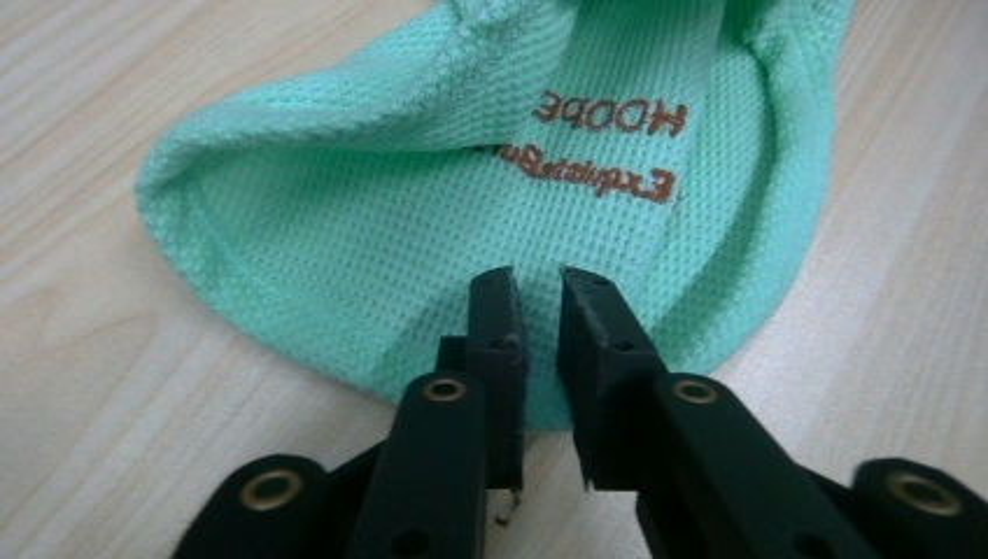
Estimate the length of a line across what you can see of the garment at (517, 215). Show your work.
Physical size: about 14.5 cm
Edges: (143, 215), (816, 215)
Apparent size = 816 - 143 = 673 px
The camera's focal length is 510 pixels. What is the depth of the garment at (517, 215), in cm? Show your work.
Distance from the camera = focal length * physical size / apparent size = 510 * 14.5 / 673 = 11.0 cm
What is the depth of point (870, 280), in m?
0.12
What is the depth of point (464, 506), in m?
0.05
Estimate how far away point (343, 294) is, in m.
0.10
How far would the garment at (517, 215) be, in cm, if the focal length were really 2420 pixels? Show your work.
Distance from the camera = focal length * physical size / apparent size = 2420 * 14.5 / 673 = 52.1 cm
